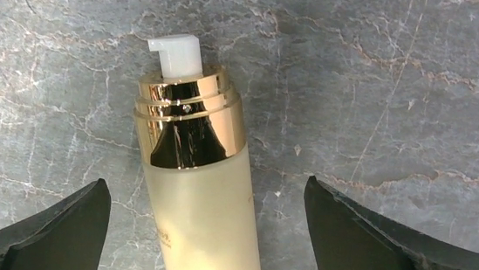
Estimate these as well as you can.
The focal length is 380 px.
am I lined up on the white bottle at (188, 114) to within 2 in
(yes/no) Yes.
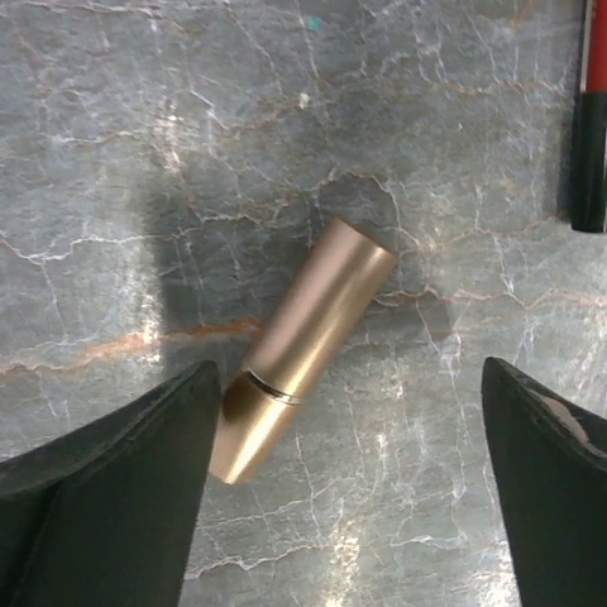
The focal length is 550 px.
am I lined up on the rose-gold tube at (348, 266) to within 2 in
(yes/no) Yes.
